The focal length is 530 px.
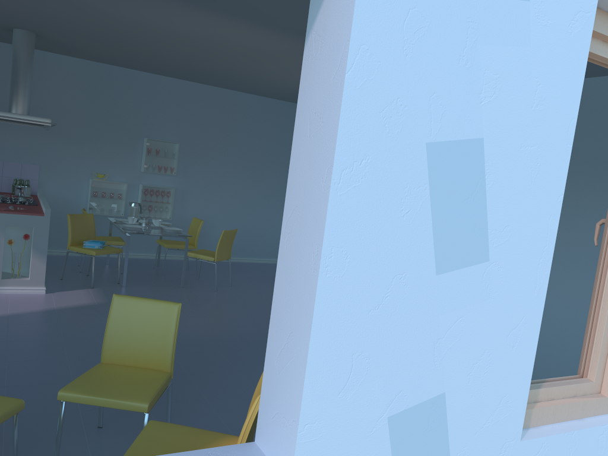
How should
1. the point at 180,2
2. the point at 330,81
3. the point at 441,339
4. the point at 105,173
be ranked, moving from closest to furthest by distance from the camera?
the point at 330,81
the point at 441,339
the point at 180,2
the point at 105,173

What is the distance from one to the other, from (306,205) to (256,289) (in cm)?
520

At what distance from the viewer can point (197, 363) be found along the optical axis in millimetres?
3712

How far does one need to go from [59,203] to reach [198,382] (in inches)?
169

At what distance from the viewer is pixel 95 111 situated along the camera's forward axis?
6745 mm

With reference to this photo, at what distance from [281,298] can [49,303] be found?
13.4 feet

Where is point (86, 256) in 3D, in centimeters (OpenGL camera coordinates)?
(-285, -38, -691)

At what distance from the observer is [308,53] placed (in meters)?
1.22

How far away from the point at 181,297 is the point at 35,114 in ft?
10.1

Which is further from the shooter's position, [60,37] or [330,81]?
[60,37]

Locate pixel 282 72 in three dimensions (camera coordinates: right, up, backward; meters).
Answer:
(-0.24, 1.70, -5.76)

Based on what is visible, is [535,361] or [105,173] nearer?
[535,361]

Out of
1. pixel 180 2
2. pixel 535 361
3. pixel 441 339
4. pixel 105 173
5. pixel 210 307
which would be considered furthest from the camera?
pixel 105 173

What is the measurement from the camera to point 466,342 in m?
1.36

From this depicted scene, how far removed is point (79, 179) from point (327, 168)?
6395 millimetres

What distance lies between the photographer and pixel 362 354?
121cm

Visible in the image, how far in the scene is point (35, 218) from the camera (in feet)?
15.8

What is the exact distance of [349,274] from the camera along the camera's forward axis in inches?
45.5

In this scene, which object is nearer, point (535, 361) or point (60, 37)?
point (535, 361)

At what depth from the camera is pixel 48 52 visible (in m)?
6.40

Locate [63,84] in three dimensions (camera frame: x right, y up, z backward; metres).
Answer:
(-2.98, 1.79, -6.53)

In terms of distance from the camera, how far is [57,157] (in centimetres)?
662

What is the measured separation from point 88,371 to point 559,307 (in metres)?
3.46
